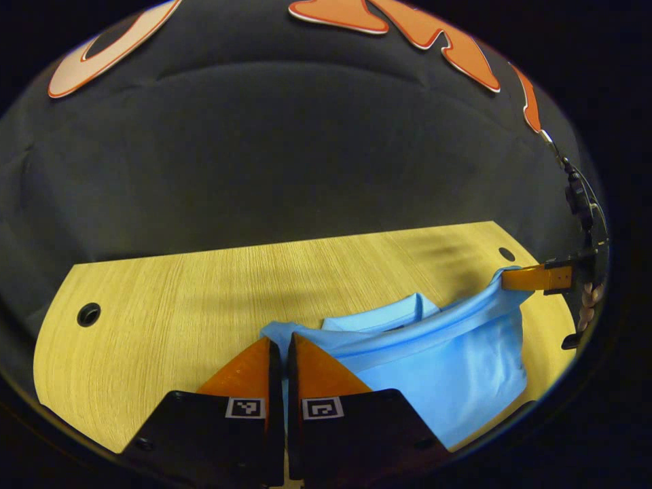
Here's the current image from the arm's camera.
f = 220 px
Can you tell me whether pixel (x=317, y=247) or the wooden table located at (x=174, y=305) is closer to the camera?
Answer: The wooden table located at (x=174, y=305) is nearer the lens.
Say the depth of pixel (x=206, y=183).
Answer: Pixel (x=206, y=183) sits about 24.0 cm away.
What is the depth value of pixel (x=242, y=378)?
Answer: The depth is 8.0 cm.
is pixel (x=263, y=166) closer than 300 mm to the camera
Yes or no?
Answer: yes
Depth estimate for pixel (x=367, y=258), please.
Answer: About 35.6 cm from the camera.
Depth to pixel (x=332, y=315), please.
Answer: It's roughly 25.6 cm from the lens.
